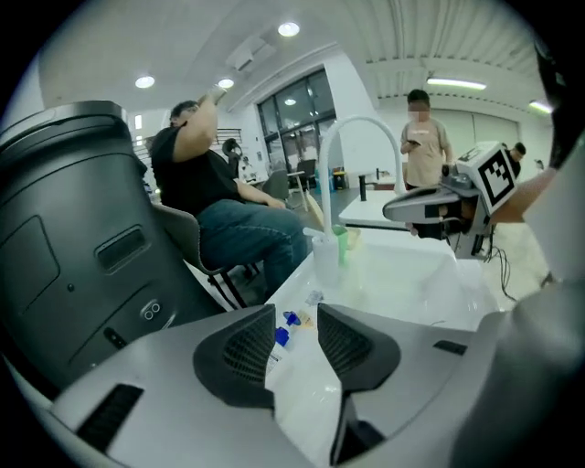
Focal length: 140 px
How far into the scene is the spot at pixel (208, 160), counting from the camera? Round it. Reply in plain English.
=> The depth of the spot at pixel (208, 160) is 22 inches.
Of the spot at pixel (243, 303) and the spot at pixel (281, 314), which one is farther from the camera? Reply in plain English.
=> Between the spot at pixel (243, 303) and the spot at pixel (281, 314), the one that lies farther from the camera is the spot at pixel (243, 303).
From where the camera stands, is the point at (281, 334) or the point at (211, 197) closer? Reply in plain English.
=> Comparing the point at (281, 334) and the point at (211, 197), the smaller distance from the camera belongs to the point at (281, 334).
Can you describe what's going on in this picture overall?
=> A wide fisheye view looks past a pair of dark, ridged gripper fingers toward a white sink with a tall curved faucet. A person in a black T-shirt and jeans sits on a chair to the left with an arm raised, while someone in a light T-shirt stands further back. The room is bright, with ceiling lights, large windows and a big dark container-like object in the left foreground.
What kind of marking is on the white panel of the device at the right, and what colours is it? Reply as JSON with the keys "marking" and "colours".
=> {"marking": "square, blocky pattern like a fiducial marker", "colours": ["black", "white"]}
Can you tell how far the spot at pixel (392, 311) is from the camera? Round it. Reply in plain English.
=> The depth of the spot at pixel (392, 311) is 8 inches.
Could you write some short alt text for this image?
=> Fisheye view from a gripper over a white sink, with people in a bright room behind it.
